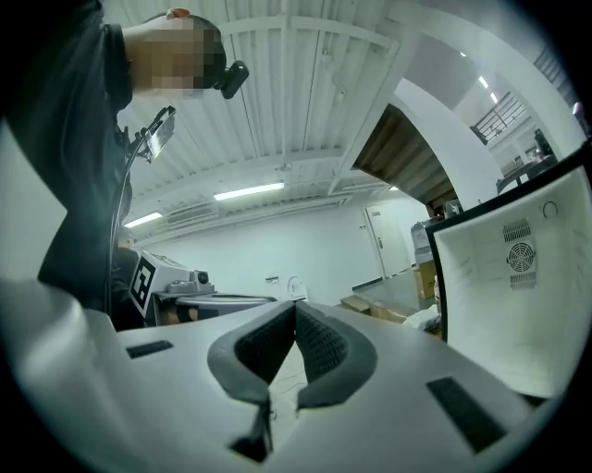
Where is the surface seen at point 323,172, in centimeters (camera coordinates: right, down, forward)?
(55.9, -129.5, 267.3)

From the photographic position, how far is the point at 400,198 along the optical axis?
3.888 meters

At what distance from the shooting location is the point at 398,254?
3.424m

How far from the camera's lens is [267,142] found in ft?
5.818

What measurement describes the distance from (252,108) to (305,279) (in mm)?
3212

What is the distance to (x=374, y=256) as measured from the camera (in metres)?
3.398

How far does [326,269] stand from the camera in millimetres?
3252

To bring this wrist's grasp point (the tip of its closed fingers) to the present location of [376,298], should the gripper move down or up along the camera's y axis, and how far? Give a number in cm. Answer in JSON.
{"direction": "down", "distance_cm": 107.3}

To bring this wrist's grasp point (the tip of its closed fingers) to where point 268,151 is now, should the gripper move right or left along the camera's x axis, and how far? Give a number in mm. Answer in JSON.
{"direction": "left", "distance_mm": 403}

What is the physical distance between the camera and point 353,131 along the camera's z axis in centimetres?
159.8

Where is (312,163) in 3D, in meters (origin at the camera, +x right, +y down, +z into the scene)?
(0.302, -1.319, 2.389)

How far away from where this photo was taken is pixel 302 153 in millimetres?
2038

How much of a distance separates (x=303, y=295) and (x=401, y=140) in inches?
131.91

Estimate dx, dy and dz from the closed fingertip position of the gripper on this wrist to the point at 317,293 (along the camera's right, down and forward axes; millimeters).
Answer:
(519, 1279, 2996)

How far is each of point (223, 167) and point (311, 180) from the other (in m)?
1.657

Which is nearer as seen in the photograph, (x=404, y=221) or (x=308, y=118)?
(x=308, y=118)

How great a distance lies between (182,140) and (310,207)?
9.595ft

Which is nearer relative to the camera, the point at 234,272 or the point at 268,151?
the point at 268,151

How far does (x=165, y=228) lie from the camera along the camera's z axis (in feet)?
9.269

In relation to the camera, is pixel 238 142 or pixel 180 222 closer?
pixel 238 142

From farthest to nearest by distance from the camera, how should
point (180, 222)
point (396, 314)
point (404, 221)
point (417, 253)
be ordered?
point (404, 221), point (180, 222), point (417, 253), point (396, 314)

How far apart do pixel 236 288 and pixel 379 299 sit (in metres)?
2.995

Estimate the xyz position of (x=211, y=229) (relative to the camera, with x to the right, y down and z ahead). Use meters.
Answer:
(-2.191, -0.169, 3.333)

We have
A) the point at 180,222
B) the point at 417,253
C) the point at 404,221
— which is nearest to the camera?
the point at 417,253

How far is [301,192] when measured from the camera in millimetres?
3240

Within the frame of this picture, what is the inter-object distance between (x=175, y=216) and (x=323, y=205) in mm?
3599

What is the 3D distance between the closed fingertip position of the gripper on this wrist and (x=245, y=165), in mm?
2308
